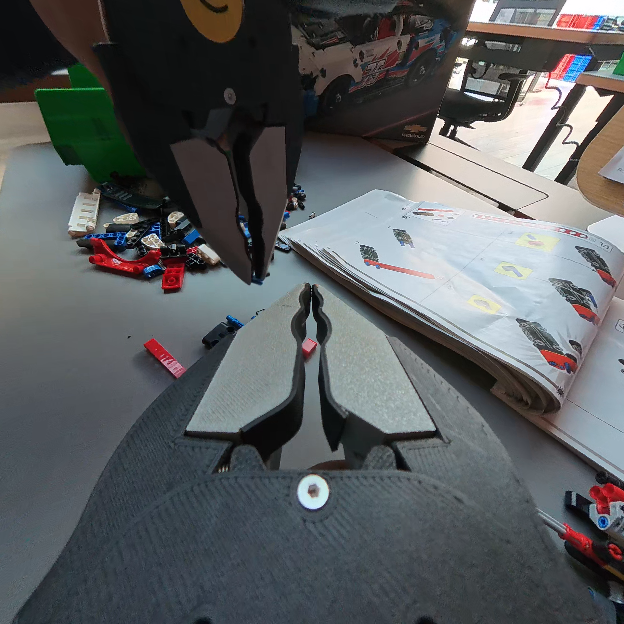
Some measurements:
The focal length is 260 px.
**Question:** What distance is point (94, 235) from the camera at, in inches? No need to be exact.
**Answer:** Close to 11 inches.

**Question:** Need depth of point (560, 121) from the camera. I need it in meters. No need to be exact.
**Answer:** It's about 1.37 meters away.

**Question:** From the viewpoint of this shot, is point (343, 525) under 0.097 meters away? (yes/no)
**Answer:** Yes.

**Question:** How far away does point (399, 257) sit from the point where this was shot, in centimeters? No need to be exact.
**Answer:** Point (399, 257) sits about 27 centimeters away.

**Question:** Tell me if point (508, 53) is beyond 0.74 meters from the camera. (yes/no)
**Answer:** Yes.

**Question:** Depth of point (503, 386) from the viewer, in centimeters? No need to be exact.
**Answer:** That's 19 centimeters.

